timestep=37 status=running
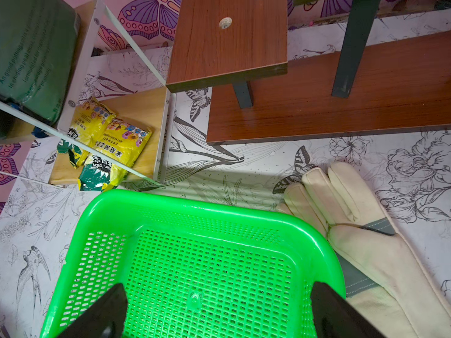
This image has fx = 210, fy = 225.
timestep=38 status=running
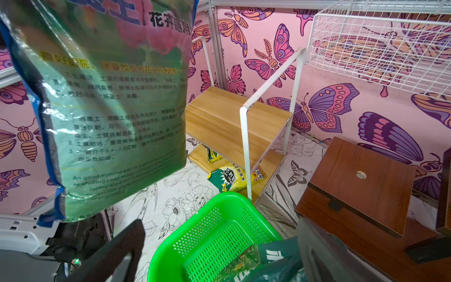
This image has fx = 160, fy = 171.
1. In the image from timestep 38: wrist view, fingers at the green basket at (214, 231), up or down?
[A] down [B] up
[A] down
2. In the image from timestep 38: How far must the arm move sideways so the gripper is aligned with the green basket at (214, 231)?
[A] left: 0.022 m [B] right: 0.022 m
[A] left: 0.022 m
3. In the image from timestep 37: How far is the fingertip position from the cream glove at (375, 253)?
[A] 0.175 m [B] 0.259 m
[B] 0.259 m
